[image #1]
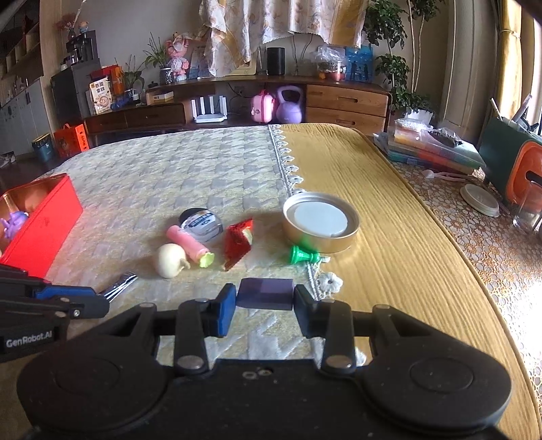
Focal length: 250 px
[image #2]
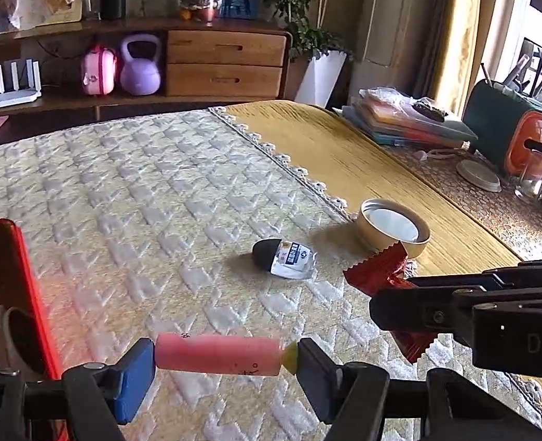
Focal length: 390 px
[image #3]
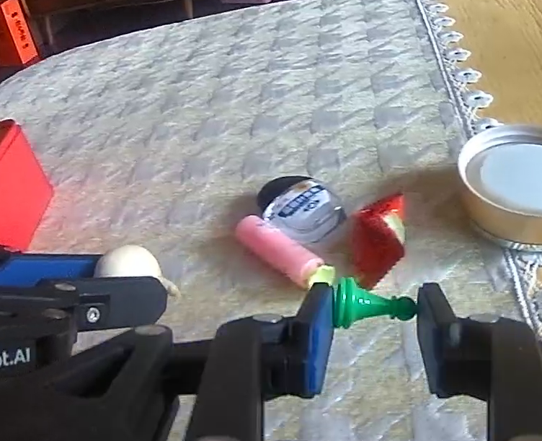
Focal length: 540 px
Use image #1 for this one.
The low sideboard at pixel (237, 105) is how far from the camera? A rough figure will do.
175 centimetres
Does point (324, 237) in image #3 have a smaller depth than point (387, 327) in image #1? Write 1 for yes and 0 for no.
0
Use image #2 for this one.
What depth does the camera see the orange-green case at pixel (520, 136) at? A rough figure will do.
54 centimetres
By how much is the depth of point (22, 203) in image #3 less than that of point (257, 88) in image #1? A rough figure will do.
130 centimetres
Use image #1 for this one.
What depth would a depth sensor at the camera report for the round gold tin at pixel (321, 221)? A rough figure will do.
23 centimetres
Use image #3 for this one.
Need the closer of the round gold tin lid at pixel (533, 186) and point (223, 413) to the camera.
point (223, 413)
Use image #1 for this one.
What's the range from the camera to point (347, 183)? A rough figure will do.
33 centimetres
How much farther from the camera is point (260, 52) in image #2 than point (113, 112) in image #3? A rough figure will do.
109 centimetres
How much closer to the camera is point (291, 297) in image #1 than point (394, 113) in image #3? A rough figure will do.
22 centimetres
